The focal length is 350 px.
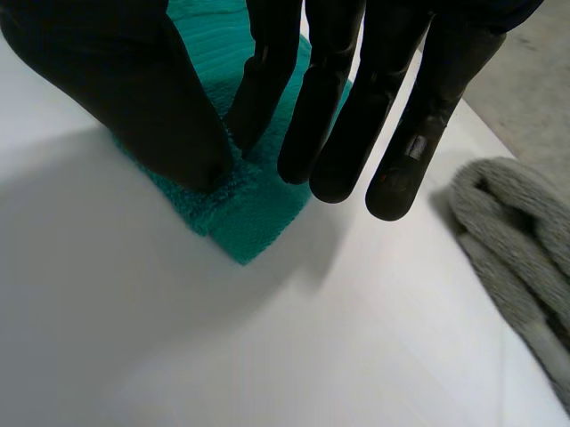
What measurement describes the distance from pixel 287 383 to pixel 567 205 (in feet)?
0.643

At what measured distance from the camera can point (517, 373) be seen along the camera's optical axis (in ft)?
0.661

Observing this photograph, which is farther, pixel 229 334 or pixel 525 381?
pixel 525 381

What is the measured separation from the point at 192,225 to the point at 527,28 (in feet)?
1.978

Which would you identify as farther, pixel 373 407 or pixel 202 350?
pixel 373 407

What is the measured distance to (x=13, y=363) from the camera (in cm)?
8.2

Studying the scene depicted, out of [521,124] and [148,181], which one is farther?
[521,124]

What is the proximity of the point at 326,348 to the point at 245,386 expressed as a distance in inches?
1.48

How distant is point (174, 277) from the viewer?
0.113 m

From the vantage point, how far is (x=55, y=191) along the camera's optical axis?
105 mm

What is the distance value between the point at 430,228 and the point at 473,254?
1.42 inches

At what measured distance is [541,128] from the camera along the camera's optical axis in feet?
1.776

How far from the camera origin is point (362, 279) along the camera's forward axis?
16.6 centimetres

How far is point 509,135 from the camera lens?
1.860 feet

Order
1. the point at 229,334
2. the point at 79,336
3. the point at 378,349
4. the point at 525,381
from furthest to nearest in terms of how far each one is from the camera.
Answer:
the point at 525,381 → the point at 378,349 → the point at 229,334 → the point at 79,336

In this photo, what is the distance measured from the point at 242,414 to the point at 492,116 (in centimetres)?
62.2

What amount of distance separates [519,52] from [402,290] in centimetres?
52.6

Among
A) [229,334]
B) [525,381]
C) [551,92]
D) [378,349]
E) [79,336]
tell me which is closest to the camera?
[79,336]

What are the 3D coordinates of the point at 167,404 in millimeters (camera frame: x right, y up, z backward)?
(-31, -53, -94)

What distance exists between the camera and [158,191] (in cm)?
12.5

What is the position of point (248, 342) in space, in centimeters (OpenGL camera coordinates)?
(-1.1, -4.4, -11.6)

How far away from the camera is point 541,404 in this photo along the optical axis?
0.198 meters

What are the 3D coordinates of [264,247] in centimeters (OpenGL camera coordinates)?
(-0.7, -1.5, -13.8)
